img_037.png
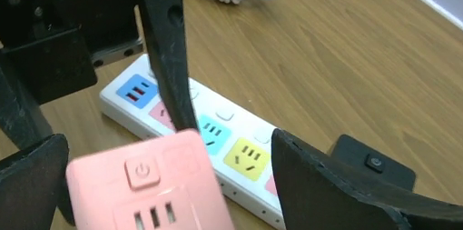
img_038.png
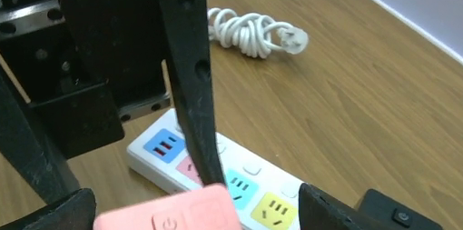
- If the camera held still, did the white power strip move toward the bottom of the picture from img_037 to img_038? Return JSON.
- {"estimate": "yes"}
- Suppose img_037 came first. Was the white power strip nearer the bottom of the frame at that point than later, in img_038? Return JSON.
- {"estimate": "no"}
